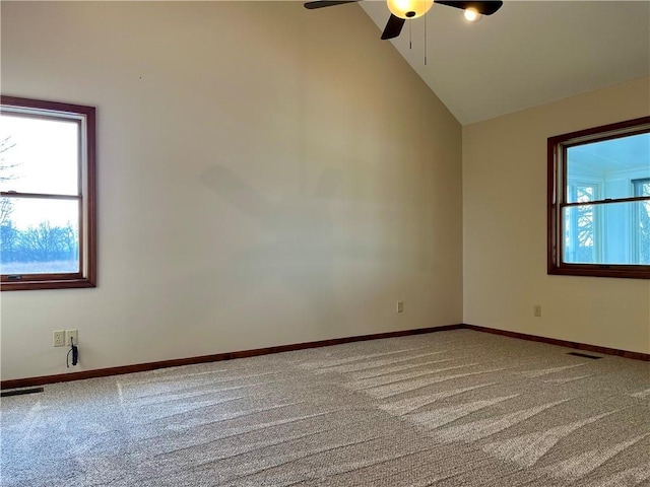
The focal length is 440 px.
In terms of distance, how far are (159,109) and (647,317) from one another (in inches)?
182

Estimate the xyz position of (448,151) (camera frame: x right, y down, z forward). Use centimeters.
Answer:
(155, -115, 552)

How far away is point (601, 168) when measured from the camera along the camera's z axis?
4355 millimetres

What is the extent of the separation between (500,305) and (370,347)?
181 centimetres

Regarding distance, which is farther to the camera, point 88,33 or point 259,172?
point 259,172

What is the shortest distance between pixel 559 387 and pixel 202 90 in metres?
3.67

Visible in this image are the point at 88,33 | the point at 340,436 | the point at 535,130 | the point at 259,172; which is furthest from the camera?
the point at 535,130

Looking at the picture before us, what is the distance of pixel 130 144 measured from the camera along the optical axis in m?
3.51

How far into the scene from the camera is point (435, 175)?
212 inches

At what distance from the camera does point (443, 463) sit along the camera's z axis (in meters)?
2.03

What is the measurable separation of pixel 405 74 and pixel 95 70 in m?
3.30

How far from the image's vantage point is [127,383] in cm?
323

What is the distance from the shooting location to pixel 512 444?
2219mm

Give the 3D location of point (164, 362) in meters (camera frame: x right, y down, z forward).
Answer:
(-1.33, 0.99, 3.64)

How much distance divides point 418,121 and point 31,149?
12.9ft

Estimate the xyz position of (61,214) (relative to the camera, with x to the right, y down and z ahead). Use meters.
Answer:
(-2.01, -0.22, 3.36)

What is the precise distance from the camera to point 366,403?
111 inches

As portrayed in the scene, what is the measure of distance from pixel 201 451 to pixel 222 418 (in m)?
0.42

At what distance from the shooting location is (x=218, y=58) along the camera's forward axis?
3906 mm

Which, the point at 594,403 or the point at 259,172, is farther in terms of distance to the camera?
the point at 259,172

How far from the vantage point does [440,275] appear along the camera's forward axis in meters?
5.40

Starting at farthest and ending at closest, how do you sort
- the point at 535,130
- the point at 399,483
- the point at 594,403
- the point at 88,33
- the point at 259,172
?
the point at 535,130
the point at 259,172
the point at 88,33
the point at 594,403
the point at 399,483
